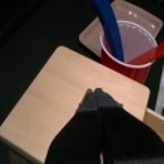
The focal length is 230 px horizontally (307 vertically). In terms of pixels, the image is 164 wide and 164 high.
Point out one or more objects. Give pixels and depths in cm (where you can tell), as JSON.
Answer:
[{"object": "wooden box", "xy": [73, 112]}, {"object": "blue knife", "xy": [105, 20], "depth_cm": 36.5}]

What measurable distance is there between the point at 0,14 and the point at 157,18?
1.285 ft

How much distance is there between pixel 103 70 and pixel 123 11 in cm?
33.6

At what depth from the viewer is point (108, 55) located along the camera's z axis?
348 millimetres

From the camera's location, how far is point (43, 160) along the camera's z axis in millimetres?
242

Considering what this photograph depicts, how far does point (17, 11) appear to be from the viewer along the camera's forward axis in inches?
21.39

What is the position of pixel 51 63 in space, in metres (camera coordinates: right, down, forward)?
(-0.043, -0.020, 0.322)

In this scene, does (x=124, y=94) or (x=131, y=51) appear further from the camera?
(x=131, y=51)

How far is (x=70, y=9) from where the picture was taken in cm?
59.7

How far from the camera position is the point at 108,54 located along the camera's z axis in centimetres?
34.7

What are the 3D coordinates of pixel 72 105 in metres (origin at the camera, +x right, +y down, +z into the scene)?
(-0.012, 0.021, 0.285)

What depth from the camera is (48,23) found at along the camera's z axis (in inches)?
21.80

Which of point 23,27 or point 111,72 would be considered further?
point 23,27

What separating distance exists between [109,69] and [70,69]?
5.5 cm

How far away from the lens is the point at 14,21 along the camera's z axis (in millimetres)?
517

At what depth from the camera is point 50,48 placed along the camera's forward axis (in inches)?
19.70

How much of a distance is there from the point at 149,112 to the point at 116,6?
36.8cm
